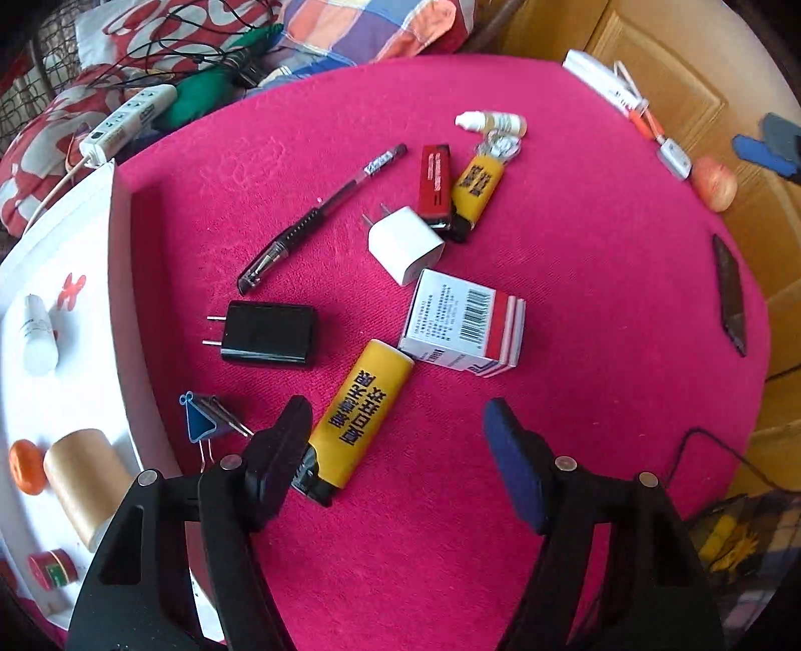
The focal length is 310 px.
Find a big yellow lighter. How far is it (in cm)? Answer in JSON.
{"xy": [358, 421], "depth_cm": 12.8}
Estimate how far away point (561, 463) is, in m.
0.07
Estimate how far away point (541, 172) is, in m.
0.21
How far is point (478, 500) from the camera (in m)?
0.13
